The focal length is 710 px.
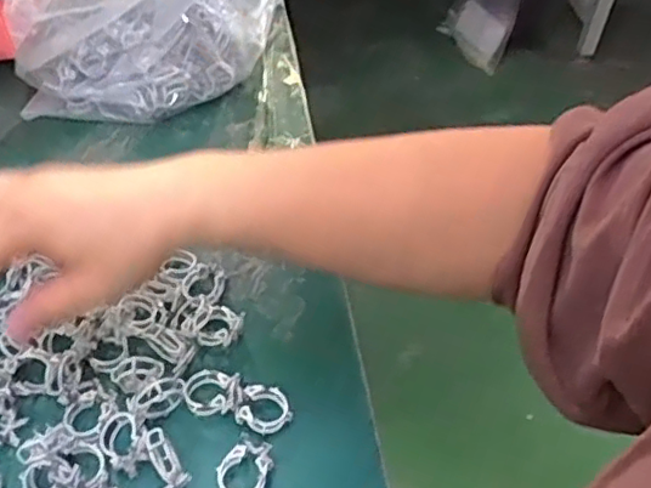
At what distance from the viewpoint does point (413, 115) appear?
1893 millimetres

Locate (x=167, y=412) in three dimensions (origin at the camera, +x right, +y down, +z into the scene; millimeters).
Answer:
(-89, 93, 385)

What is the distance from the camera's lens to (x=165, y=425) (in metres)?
0.38

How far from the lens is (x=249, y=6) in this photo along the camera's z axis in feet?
2.27

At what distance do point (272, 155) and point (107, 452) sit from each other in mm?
177

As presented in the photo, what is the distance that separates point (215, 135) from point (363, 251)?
248 mm

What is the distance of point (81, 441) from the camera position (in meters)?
0.36

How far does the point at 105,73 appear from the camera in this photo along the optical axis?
21.89 inches

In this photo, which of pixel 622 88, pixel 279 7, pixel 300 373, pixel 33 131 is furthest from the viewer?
pixel 622 88

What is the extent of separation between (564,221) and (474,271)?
6.0cm

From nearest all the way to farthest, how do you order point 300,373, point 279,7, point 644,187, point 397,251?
point 644,187 → point 397,251 → point 300,373 → point 279,7

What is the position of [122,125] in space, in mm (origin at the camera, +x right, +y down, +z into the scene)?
(-170, -98, 575)

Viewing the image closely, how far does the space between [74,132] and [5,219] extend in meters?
0.27

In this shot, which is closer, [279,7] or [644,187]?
[644,187]

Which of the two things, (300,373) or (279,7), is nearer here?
(300,373)

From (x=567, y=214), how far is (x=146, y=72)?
1.216ft

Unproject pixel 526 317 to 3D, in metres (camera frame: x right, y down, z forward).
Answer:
(0.092, 0.034, 0.336)

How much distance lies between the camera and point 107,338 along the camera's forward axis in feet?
1.36

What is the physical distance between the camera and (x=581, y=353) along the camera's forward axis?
1.055ft

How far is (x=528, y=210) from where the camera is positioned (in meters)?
0.35

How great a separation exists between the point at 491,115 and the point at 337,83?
0.41 metres

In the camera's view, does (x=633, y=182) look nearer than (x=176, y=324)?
Yes

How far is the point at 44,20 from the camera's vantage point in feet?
1.62
